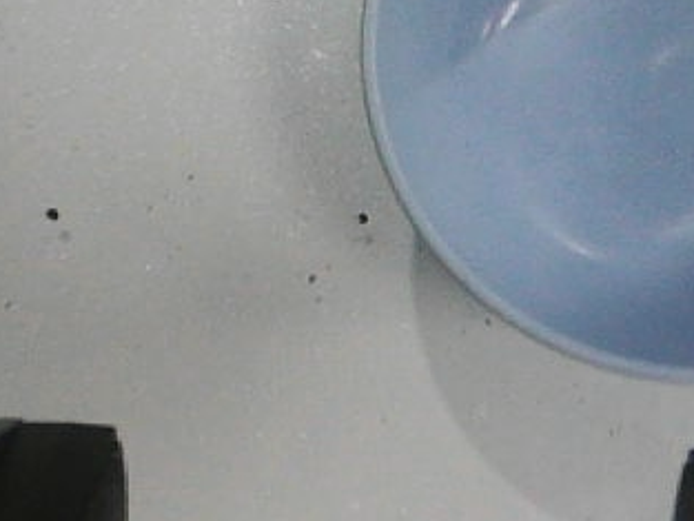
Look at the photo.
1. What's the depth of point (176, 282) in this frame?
27.4 cm
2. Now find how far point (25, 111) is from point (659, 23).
16.2 cm
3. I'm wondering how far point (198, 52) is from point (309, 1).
3.1 cm
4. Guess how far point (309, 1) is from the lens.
28.3 cm
